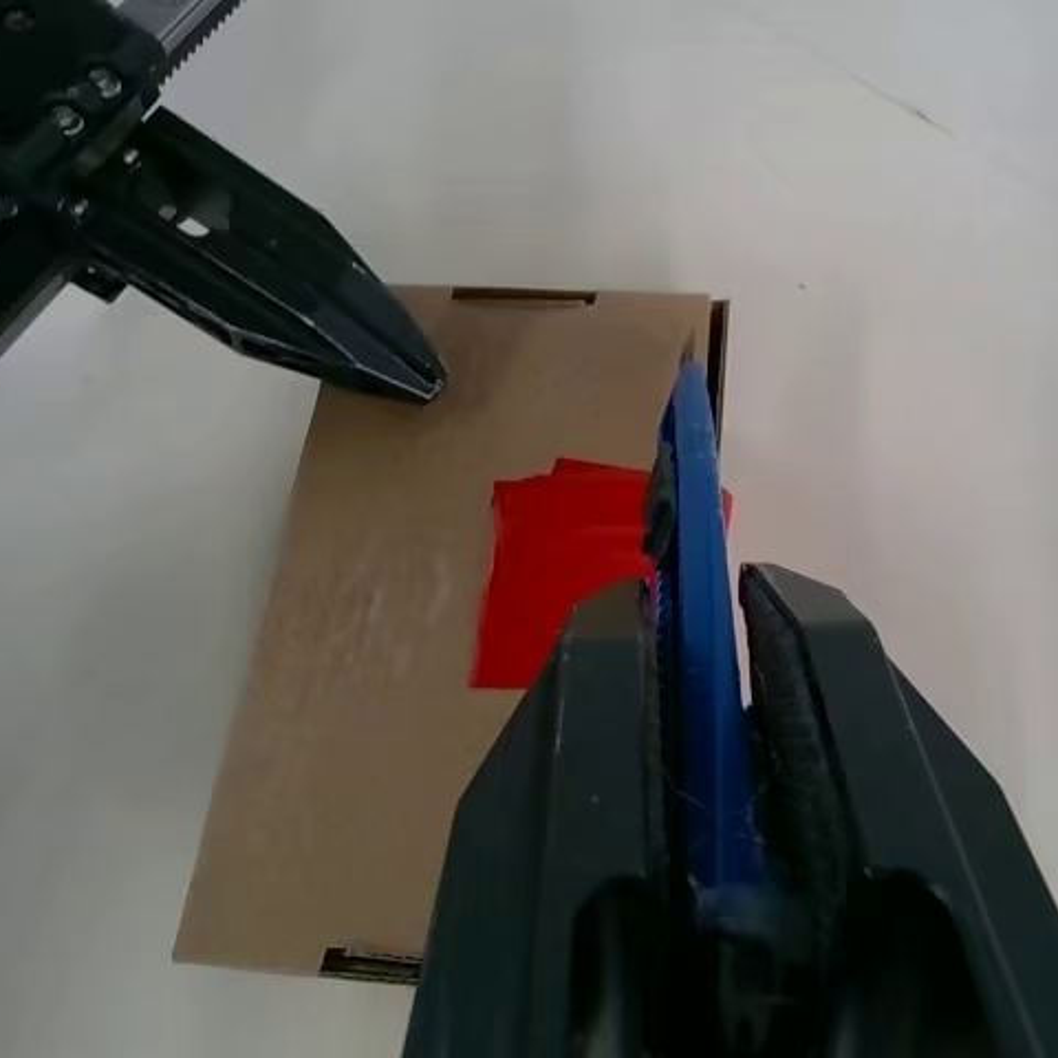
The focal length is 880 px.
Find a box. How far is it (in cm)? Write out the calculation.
Pixel: (364, 732)
Edge pixels: (217, 965), (578, 293)
Span in the image = √((578 − 217)² + (965 − 293)²) = 763 px
True span ≈ 15.0 cm
Depth = focal length × true span / span in the image = 880 × 15.0 / 763 = 17.3 cm
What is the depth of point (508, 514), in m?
0.177
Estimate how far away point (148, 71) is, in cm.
15.8
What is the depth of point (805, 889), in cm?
6.2
